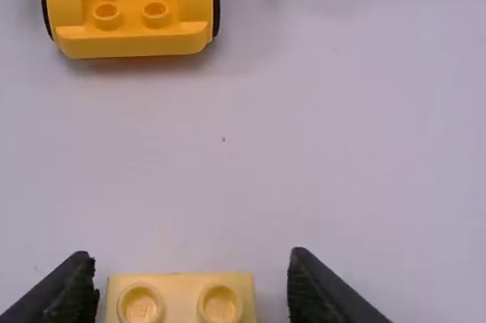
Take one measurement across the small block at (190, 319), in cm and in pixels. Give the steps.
Physical size ≈ 3.1 cm
Opposite edges: (105, 319), (256, 319)
Apparent size = 256 − 105 = 151 px
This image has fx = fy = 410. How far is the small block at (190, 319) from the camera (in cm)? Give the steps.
Depth = focal length × physical size ÷ apparent size = 410 × 3.1 ÷ 151 = 8.4 cm
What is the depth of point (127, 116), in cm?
13.9
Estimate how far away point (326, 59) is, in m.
0.156
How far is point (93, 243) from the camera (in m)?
0.112
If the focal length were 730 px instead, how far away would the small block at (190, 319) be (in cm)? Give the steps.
Depth = focal length × physical size ÷ apparent size = 730 × 3.1 ÷ 151 = 15.0 cm
